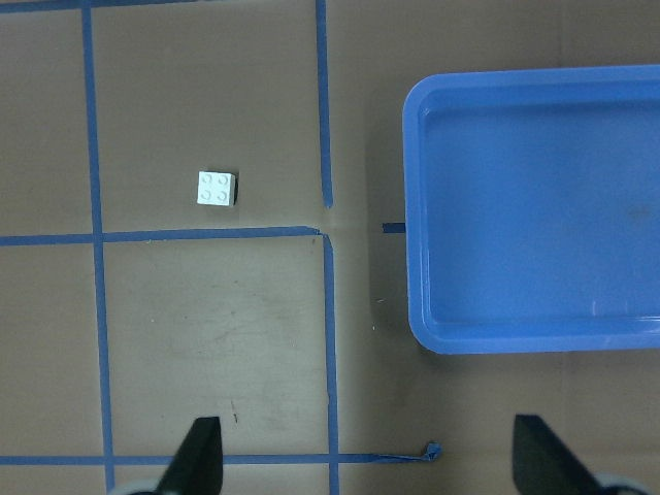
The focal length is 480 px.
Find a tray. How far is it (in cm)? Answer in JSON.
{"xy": [532, 165], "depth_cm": 47.9}
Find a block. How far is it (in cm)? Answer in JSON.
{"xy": [217, 188], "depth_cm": 48.0}
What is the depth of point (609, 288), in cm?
48.3
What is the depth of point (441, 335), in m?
0.469
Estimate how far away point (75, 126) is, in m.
0.496
